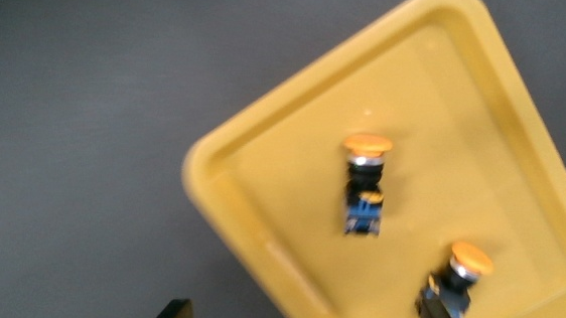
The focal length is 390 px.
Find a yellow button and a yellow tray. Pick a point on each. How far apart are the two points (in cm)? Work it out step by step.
Yellow button: at (468, 255), depth ~ 33.9 cm
Yellow tray: at (428, 78), depth ~ 31.8 cm
Difference across the image ~ 15.4 cm
Depth difference = 33.9 - 31.8 = 2.1 cm
Total distance = sqrt(difference across the image**2 + depth difference**2) = sqrt(15.4**2 + 2.1**2) = 15.5 cm
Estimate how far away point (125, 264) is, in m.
0.36
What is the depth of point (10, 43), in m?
0.31
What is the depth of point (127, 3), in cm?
30.1
